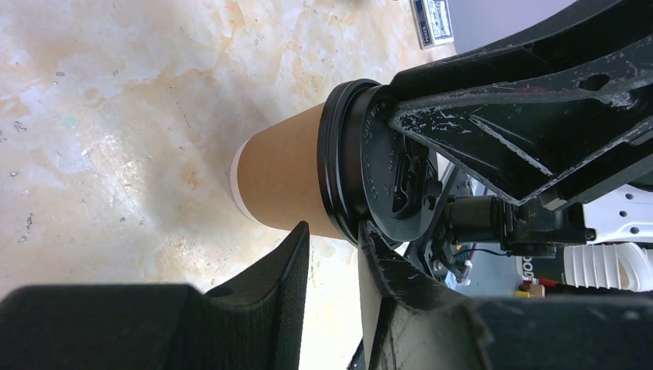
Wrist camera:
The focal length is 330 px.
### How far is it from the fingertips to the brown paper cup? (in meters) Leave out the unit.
0.04

